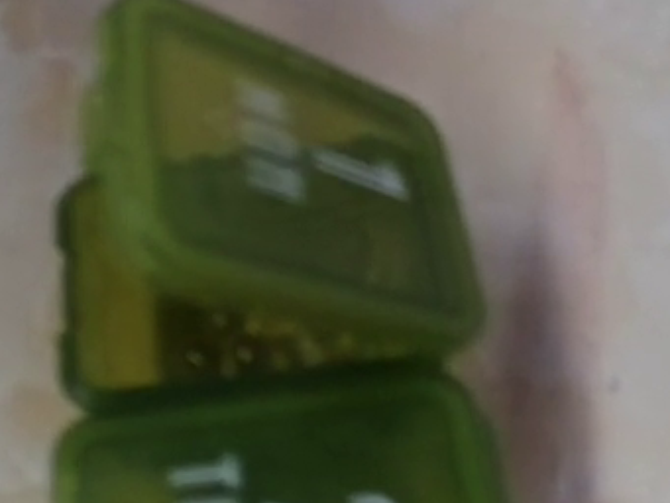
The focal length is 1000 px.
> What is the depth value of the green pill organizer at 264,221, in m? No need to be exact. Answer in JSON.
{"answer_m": 0.08}
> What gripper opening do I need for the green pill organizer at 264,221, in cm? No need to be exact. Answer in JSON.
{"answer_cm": 4}
